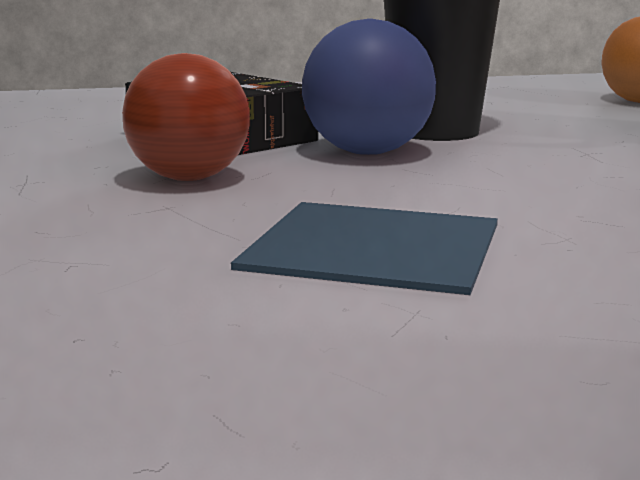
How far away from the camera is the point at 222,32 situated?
3069 millimetres

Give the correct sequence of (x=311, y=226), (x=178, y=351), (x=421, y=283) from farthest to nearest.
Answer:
(x=311, y=226) → (x=421, y=283) → (x=178, y=351)

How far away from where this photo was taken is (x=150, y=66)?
0.411 m

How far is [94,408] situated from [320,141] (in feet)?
1.027

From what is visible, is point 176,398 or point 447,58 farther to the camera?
point 447,58

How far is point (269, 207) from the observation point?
0.389 metres

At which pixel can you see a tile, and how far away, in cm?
(374, 247), 33.1 cm

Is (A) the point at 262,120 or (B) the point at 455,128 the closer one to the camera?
(A) the point at 262,120

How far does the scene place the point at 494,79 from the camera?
75.0 centimetres

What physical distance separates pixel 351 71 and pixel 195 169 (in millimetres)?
91

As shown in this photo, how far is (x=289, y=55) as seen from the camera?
3112 millimetres

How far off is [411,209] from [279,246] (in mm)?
78

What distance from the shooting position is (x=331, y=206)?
38.1 cm

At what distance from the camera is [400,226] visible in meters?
0.355

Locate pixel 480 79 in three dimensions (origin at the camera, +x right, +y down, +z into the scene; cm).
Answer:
(8.8, -8.8, 51.6)

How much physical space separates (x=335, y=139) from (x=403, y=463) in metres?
0.286

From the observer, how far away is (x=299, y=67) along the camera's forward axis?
123.14 inches

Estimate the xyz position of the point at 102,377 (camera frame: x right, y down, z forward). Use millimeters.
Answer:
(-55, 35, 238)
